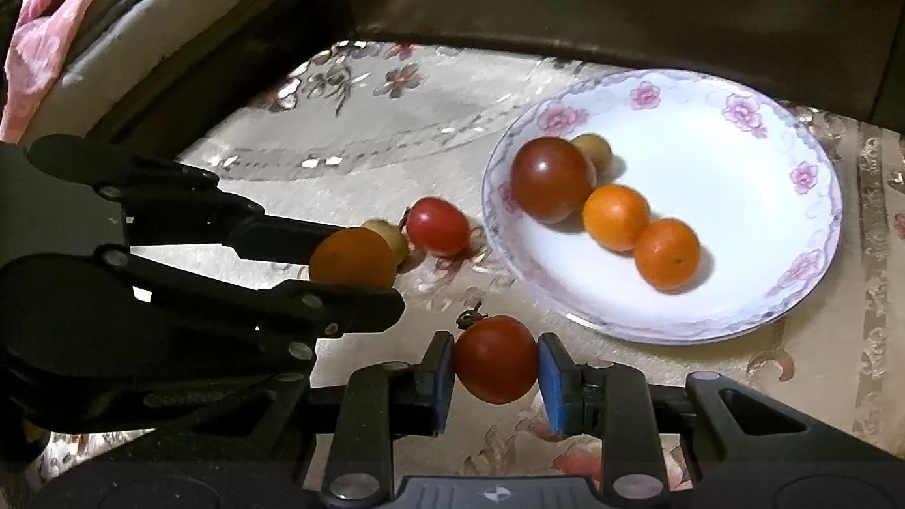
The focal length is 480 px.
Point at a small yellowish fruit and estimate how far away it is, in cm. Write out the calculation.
Pixel: (594, 150)
Edge pixels: (583, 134), (608, 168)
Span in pixels = √((608 − 583)² + (168 − 134)²) = 42 px
Actual span ≈ 2.3 cm
Depth = focal length × actual span ÷ span in pixels = 480 × 2.3 ÷ 42 = 26.3 cm
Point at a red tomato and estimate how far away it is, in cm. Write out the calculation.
Pixel: (496, 358)
Edge pixels: (495, 404), (498, 315)
Span in pixels = √((498 − 495)² + (404 − 315)²) = 89 px
Actual span ≈ 2.6 cm
Depth = focal length × actual span ÷ span in pixels = 480 × 2.6 ÷ 89 = 14.0 cm
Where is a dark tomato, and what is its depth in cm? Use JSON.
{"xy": [550, 179], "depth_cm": 22.6}
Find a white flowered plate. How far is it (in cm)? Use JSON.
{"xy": [746, 290], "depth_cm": 19.6}
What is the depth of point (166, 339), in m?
0.087
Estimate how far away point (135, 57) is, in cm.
29.8
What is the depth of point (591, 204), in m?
0.225
